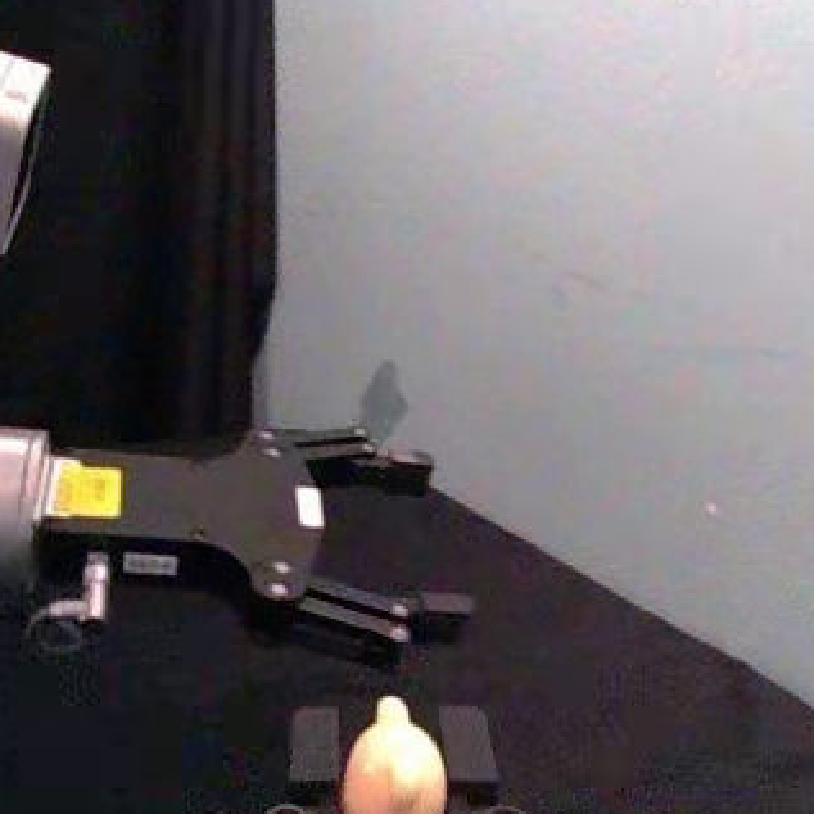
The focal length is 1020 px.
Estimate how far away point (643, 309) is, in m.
0.591
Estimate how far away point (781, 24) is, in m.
0.496
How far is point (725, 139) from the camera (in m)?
0.531
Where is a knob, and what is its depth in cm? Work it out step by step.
Location: (396, 789)
Opposite edges: (342, 781), (448, 781)
Size in pixels = 448 - 342 = 106 px
Real size ≈ 1.5 cm
Distance from the camera = focal length * real size / size in pixels = 1020 * 1.5 / 106 = 14.4 cm
